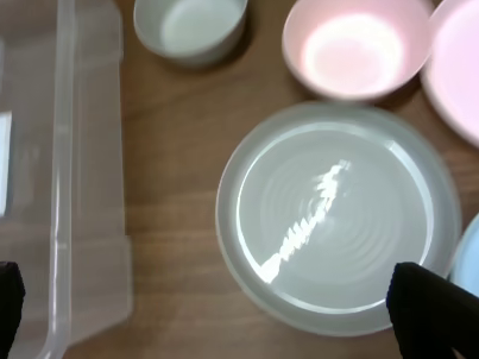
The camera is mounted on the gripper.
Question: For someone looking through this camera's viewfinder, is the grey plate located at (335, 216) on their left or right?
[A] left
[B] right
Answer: B

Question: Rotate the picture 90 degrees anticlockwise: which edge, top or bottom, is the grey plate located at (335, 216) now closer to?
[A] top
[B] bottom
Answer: A

